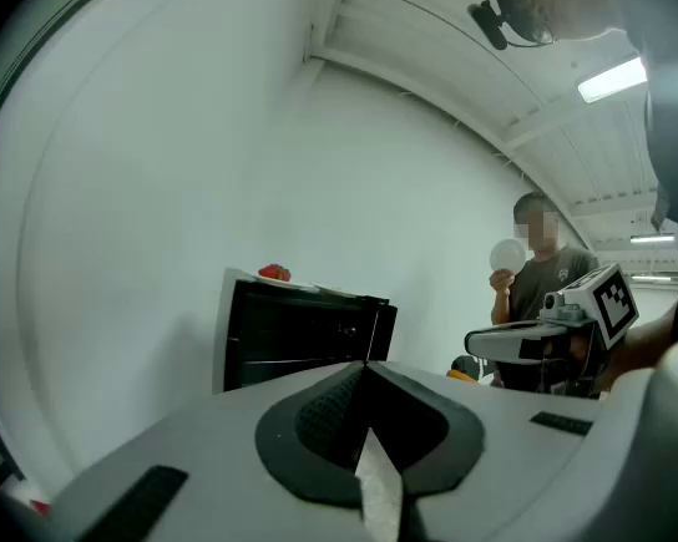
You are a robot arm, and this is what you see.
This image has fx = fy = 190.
Point column 471, row 285 and the strawberry plate located at column 273, row 274 differ in depth, and the closer of them is the strawberry plate located at column 273, row 274.
The image puts point column 210, row 307 at a depth of 939 mm.
The distance of the strawberry plate located at column 273, row 274 from point column 393, row 342 is about 1121 mm.
The range from the camera to point column 200, row 344 is 892 mm.
